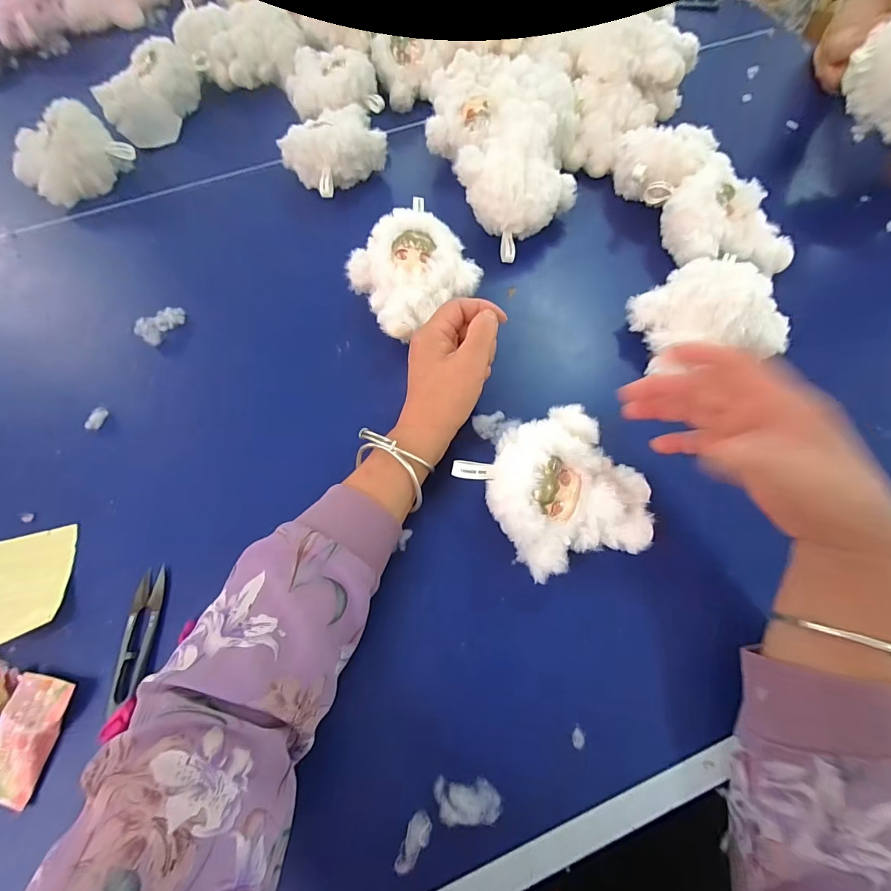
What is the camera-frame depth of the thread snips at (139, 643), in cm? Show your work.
Edges: (158, 567), (116, 733)
Physical size parallel to the image plane ≈ 13.2 cm
Apparent size = √((158 − 116)² + (733 − 567)²) = 171 px
Focal length ≈ 410 px
Distance from the camera = focal length × physical size ÷ apparent size = 410 × 13.2 ÷ 171 = 31.6 cm
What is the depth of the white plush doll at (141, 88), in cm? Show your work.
Edges: (115, 129), (189, 58)
Physical size parallel to the image plane ≈ 14.1 cm
Apparent size = √((189 − 115)² + (129 − 58)²) = 103 px
Distance from the camera = focal length × physical size ÷ apparent size = 410 × 14.1 ÷ 103 = 56.1 cm
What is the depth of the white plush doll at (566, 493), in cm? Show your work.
Edges: (473, 418), (649, 546)
Physical size parallel to the image plane ≈ 16.7 cm
Apparent size = √((649 − 473)² + (546 − 418)²) = 218 px
Distance from the camera = focal length × physical size ÷ apparent size = 410 × 16.7 ÷ 218 = 31.4 cm
